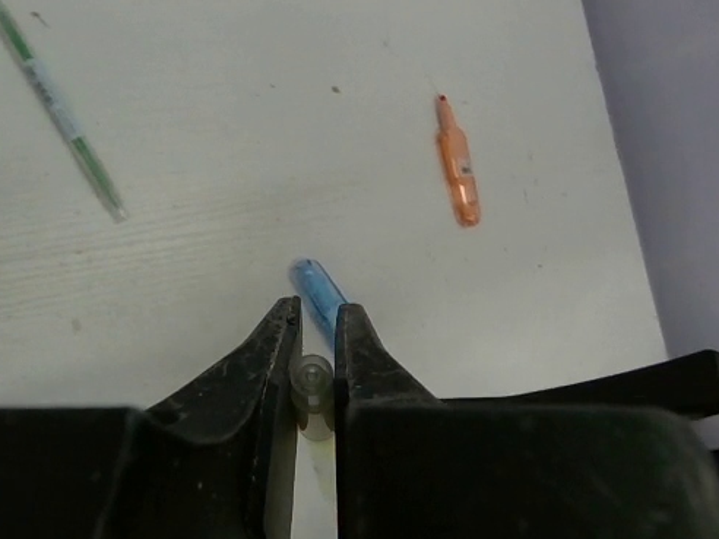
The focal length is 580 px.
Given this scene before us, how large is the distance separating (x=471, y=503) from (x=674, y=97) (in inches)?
30.00

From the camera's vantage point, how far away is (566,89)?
623 mm

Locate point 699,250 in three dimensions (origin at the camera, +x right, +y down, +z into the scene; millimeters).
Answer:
(404, -23, 689)

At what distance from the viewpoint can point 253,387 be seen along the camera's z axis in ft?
0.29

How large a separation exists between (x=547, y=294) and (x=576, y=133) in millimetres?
189

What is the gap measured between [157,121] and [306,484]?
25.8cm

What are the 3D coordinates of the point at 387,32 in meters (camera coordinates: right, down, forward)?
(0.024, -0.200, 0.478)

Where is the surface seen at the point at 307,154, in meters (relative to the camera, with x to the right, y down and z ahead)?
(-0.038, -0.085, 0.418)

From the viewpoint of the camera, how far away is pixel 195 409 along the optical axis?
79mm

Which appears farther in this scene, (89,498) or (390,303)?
(390,303)

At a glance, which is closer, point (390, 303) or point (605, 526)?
point (605, 526)

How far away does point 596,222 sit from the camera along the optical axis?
628 mm

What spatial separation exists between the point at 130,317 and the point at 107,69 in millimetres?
151

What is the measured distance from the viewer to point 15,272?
30.1cm

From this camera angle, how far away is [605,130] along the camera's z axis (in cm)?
66.2

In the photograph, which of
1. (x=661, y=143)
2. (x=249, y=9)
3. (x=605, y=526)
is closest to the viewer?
(x=605, y=526)

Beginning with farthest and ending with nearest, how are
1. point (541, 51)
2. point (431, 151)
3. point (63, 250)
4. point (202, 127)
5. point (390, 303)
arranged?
point (541, 51) → point (431, 151) → point (390, 303) → point (202, 127) → point (63, 250)

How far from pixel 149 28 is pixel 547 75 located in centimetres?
41.9

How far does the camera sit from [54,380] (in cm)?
30.8

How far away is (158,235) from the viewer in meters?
0.35

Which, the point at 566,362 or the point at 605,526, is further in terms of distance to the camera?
the point at 566,362

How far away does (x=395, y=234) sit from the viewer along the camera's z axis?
46.0cm

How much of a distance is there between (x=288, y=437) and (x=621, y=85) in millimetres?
730
